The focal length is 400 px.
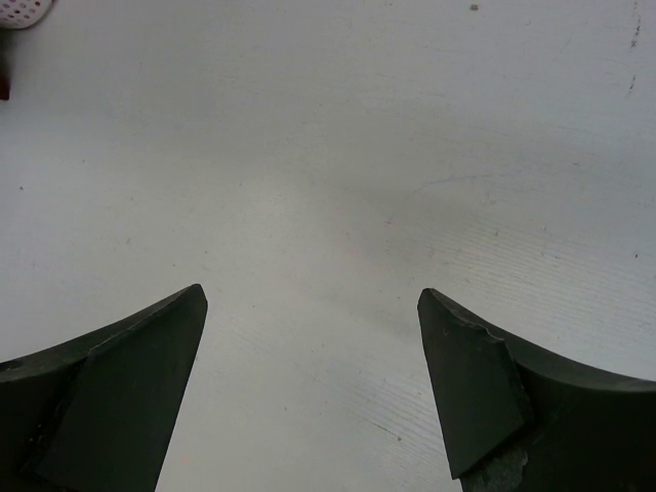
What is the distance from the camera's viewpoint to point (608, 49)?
10.65 inches

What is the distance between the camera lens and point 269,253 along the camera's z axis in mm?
342

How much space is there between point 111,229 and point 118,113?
5.22 inches

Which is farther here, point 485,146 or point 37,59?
point 37,59

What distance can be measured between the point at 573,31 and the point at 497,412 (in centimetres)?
30.7

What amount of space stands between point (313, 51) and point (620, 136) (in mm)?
250

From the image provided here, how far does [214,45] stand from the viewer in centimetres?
40.4

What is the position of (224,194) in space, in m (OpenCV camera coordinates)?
(-0.095, -0.053, 0.369)

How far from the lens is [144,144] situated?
419mm

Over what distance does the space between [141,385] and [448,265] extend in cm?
23.1

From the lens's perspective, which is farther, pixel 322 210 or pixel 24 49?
pixel 24 49

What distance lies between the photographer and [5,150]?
0.51m

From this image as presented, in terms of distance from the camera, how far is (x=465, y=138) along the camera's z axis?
0.30 metres

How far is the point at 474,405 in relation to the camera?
0.10 meters

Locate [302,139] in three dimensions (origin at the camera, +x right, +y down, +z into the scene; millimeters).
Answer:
(-22, -97, 347)

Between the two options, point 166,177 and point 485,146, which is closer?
point 485,146

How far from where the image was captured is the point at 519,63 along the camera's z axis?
29.1cm

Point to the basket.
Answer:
(21, 10)
